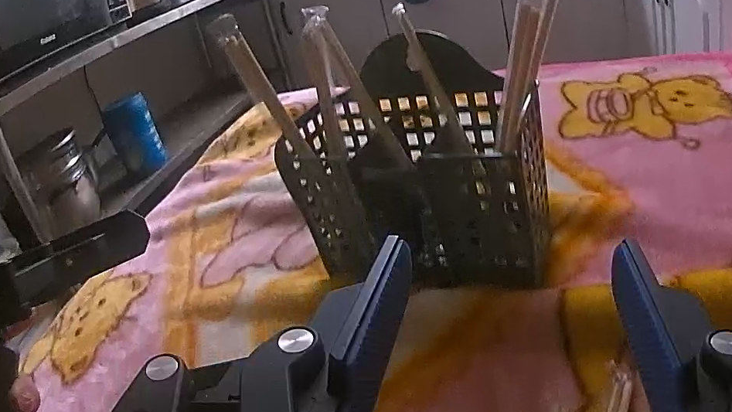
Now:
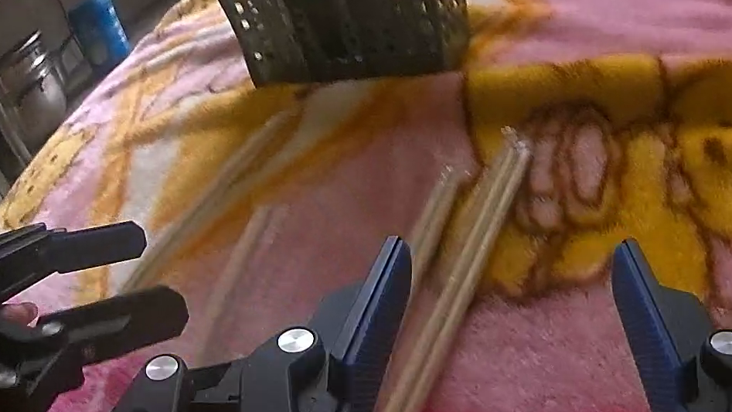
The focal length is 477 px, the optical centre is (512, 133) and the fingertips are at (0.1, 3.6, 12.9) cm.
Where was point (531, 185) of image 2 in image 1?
out of view
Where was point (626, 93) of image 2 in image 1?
[716, 313]
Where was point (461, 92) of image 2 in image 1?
[558, 314]
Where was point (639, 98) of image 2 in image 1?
[728, 317]
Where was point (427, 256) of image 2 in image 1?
out of view
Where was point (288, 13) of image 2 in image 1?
[365, 210]
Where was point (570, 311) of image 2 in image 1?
out of view
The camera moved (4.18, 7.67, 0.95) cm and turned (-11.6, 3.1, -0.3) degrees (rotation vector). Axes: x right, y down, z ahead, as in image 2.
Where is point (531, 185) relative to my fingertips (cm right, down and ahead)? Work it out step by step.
Match in image 1: out of view, so can't triangulate
Depth by eye ≈ 22.8 cm
Right of the camera = (x - centre x) × depth / focal length = (531 - 512) × 22.8 / 477 = 0.9 cm
Down from the camera = (y - centre y) × depth / focal length = (185 - 133) × 22.8 / 477 = 2.5 cm
From the fingertips = (right, down, depth) - fingertips = (0.9, 2.5, 22.8) - (0.1, 3.6, 12.9) = (0.8, -1.1, 9.9) cm
If I closed now, would that point be between the fingertips? no
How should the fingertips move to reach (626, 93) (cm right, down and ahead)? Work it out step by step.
Match in image 1: (716, 313)
Lens distortion: too large to triangulate
Depth by eye ≈ 26.0 cm
Right of the camera = (x - centre x) × depth / focal length = (626 - 512) × 26.0 / 477 = 6.2 cm
Down from the camera = (y - centre y) × depth / focal length = (93 - 133) × 26.0 / 477 = -2.2 cm
From the fingertips = (right, down, depth) - fingertips = (6.2, -2.2, 26.0) - (0.1, 3.6, 12.9) = (6.1, -5.8, 13.1) cm
If I closed now, would that point be between the fingertips? no
